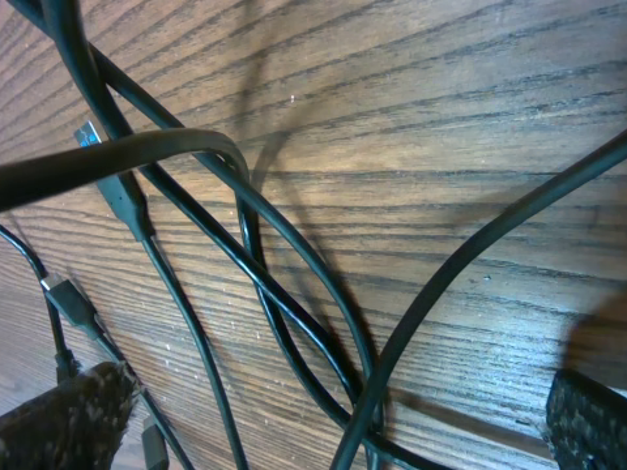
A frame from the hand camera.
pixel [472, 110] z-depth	9.0 centimeters
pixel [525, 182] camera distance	8.9 centimeters
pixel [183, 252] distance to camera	17.0 centimeters
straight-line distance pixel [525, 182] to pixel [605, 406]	4.6 centimeters
